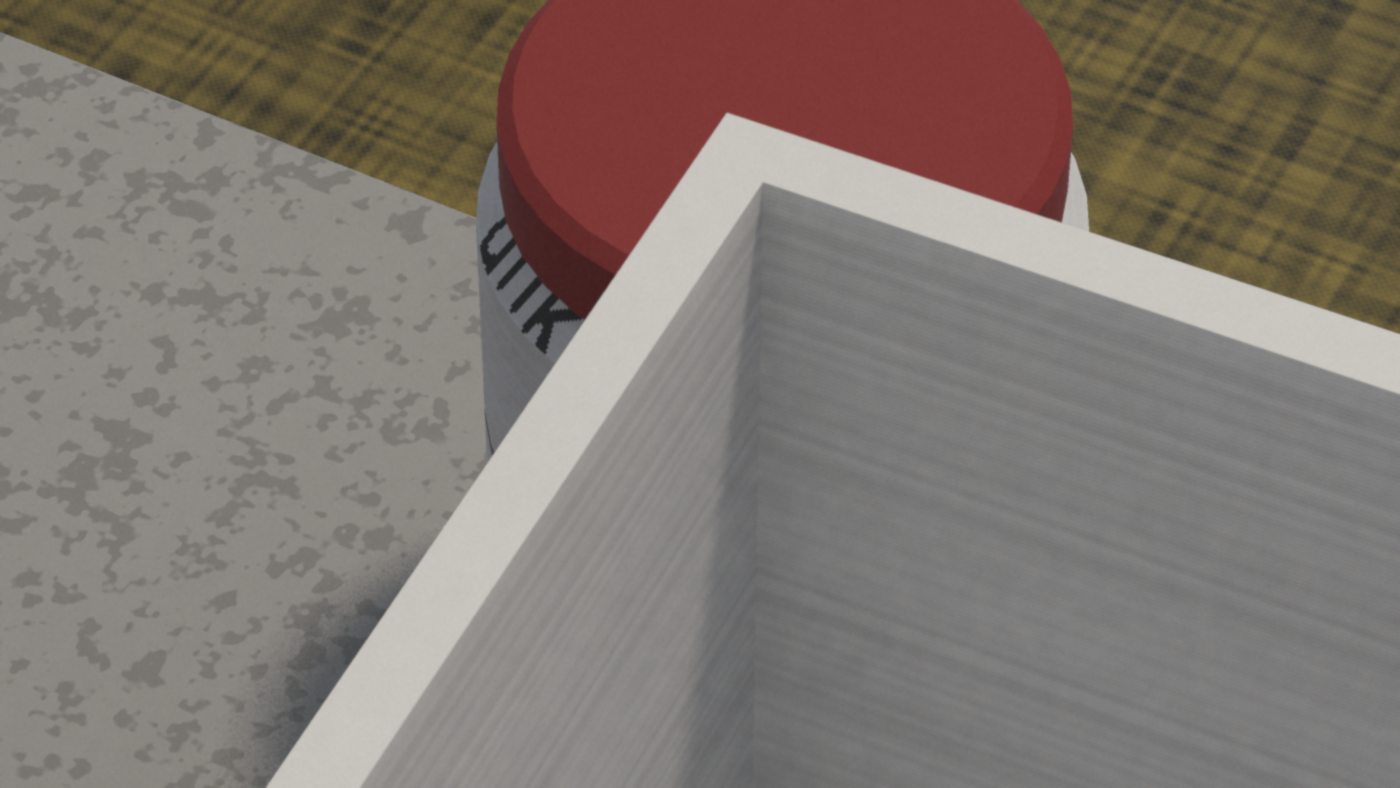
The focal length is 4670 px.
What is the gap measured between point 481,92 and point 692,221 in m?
1.162

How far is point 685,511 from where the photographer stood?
0.488 metres

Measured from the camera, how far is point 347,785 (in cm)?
42.3

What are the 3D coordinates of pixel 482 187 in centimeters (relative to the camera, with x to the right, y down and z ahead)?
(-2.7, -2.6, 58.5)

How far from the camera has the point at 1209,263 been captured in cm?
157.2

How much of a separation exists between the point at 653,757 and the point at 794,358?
48 mm

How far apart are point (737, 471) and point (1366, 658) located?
70 millimetres

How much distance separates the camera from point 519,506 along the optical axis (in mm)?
446

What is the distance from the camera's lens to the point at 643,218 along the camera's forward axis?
553mm

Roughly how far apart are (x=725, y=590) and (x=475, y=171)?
1097 millimetres

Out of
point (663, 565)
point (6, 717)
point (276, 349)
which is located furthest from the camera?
point (276, 349)

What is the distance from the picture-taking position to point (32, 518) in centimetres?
67.2

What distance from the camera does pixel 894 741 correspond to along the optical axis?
1.742 ft

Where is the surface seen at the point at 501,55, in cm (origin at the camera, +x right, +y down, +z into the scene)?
(-7.0, -11.9, 164.1)

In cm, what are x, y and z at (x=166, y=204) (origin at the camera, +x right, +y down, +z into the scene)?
(-8.2, -2.9, 71.6)

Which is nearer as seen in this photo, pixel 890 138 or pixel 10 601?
pixel 890 138

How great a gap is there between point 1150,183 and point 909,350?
1.124 metres

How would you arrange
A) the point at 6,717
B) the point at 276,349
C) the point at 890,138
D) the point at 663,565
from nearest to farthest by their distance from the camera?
the point at 663,565 < the point at 890,138 < the point at 6,717 < the point at 276,349

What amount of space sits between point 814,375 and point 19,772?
0.189 meters

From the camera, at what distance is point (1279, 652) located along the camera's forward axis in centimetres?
49.1

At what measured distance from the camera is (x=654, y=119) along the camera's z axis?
56.5 centimetres

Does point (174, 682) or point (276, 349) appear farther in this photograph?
point (276, 349)
